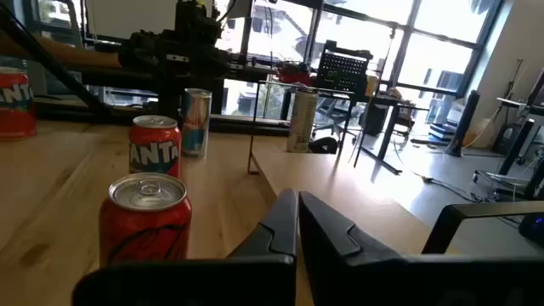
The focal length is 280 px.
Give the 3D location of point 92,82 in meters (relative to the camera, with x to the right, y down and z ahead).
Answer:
(-0.681, -0.265, 1.006)

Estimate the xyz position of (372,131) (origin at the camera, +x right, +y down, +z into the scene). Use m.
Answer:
(1.380, -0.325, 3.974)

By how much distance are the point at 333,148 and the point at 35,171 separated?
617 millimetres

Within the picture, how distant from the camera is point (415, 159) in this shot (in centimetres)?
378.0

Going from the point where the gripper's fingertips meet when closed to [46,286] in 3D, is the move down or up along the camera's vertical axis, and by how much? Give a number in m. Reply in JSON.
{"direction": "down", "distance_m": 0.104}

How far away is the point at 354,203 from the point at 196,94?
35.0 centimetres

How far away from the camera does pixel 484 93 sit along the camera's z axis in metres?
4.480

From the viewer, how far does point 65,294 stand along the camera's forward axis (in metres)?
0.250

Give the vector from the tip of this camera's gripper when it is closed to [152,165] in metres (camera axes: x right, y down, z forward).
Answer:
(-0.170, -0.004, 0.242)

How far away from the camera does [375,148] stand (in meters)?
3.771

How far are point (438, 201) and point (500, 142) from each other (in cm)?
315.6

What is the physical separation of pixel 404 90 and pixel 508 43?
5.517 feet

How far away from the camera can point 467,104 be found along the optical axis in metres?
4.072

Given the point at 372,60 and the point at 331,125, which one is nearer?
the point at 372,60

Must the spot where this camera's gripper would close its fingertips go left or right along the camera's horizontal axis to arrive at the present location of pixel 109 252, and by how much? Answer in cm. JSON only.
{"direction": "left", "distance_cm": 12.8}

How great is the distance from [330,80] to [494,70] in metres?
3.613

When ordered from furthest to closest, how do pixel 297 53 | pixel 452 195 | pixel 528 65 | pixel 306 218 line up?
pixel 528 65
pixel 297 53
pixel 452 195
pixel 306 218

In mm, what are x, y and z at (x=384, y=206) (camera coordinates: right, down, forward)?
(165, 82, 423)

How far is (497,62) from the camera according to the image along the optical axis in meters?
4.324

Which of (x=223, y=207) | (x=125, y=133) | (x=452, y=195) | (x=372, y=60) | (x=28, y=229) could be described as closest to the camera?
(x=28, y=229)

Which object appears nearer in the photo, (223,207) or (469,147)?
(223,207)

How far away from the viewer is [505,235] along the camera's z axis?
87.12 inches

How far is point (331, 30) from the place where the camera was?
3.702 meters

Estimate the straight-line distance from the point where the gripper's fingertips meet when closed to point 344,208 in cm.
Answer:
30.9

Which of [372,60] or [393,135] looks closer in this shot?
[372,60]

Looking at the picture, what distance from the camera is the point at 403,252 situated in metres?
0.323

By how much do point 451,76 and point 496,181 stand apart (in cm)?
221.8
